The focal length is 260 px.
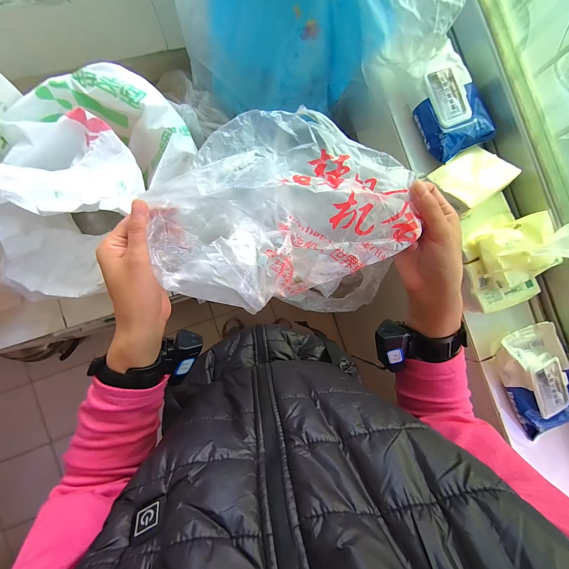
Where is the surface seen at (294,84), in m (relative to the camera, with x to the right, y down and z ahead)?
(0.016, -0.315, 0.411)

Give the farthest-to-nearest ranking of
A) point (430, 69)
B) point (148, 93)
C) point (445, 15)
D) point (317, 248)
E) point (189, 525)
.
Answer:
point (430, 69) → point (148, 93) → point (445, 15) → point (317, 248) → point (189, 525)

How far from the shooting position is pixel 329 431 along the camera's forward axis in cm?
21.2

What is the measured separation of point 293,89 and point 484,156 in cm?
33.2

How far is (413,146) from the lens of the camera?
0.46 meters

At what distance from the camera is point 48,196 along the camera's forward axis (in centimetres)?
31.7

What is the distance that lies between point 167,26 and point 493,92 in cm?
59.9

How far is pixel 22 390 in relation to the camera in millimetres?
1326

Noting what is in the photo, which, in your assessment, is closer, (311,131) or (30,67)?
(311,131)

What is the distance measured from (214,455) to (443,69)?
607 mm

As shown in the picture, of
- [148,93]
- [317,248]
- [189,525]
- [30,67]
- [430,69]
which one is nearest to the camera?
[189,525]

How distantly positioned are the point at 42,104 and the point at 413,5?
52.6cm

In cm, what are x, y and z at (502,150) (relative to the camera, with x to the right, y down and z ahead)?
(37.8, -23.2, 45.2)

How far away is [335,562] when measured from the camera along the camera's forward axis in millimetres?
137

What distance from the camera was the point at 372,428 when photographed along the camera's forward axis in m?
0.20

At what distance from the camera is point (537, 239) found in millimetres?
394

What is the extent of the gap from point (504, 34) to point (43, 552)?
84.1cm

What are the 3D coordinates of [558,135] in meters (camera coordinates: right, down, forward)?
(0.432, -0.235, 0.411)

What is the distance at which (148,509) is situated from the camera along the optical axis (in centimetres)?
17.4

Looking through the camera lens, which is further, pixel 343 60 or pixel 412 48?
pixel 343 60

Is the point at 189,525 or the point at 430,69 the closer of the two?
the point at 189,525

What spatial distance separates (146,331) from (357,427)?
0.21 metres

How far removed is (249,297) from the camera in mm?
204
